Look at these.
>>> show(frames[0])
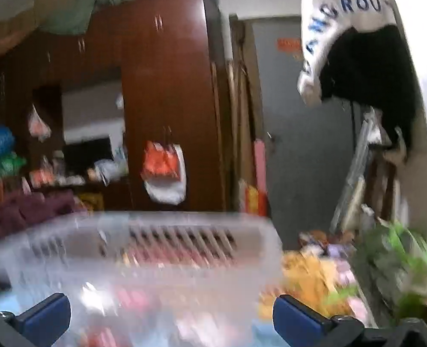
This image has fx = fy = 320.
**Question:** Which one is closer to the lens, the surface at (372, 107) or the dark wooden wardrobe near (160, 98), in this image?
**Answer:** the surface at (372, 107)

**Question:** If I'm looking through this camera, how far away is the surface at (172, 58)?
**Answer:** approximately 2.4 m

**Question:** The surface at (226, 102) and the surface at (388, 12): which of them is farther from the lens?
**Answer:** the surface at (226, 102)

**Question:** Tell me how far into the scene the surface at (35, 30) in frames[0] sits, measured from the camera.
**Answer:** approximately 2.7 m

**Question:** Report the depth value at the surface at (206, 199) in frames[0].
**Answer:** approximately 2.5 m

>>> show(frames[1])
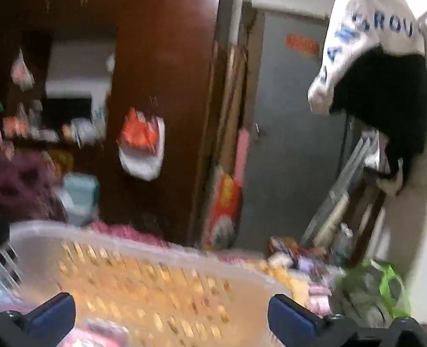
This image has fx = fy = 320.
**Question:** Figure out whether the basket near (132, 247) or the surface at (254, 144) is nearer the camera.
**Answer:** the basket near (132, 247)

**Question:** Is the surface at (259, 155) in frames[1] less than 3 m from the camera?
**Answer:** yes

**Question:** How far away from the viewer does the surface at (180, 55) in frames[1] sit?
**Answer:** approximately 2.3 m

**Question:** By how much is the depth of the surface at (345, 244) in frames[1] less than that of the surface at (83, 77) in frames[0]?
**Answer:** 1.4 m

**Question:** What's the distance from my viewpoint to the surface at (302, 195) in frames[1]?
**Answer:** approximately 2.5 m

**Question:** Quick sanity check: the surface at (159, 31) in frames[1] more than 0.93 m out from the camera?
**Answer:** yes

